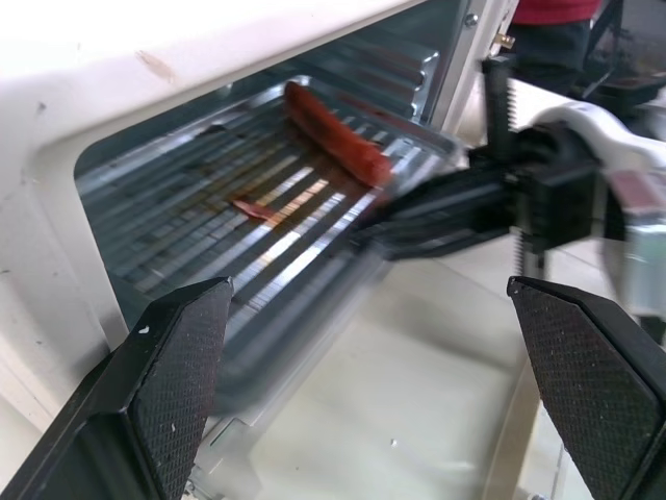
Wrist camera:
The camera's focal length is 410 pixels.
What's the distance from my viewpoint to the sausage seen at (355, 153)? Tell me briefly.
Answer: About 0.237 metres from the camera.
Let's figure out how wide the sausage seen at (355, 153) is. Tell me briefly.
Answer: Just about 0.019 metres.
